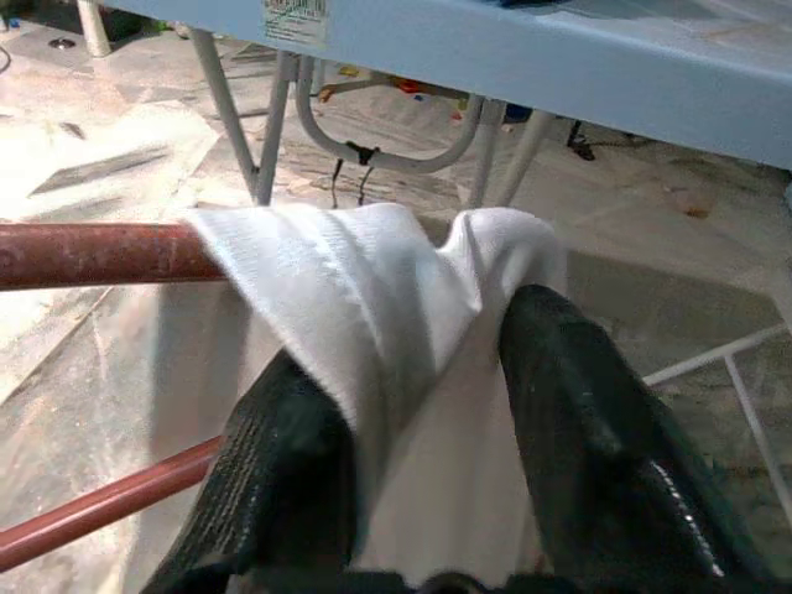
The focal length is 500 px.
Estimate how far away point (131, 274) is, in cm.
8.7
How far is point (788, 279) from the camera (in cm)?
71.9
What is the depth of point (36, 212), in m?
1.22
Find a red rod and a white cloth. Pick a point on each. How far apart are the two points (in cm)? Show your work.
Red rod: at (42, 256), depth ≈ 8.6 cm
White cloth: at (389, 316), depth ≈ 7.0 cm
Difference in the image plane ≈ 6.1 cm
Depth difference = 8.6 - 7.0 = 1.6 cm
Distance = sqrt(difference in the image plane^2 + depth difference^2) = sqrt(6.1^2 + 1.6^2) = 6.3 cm
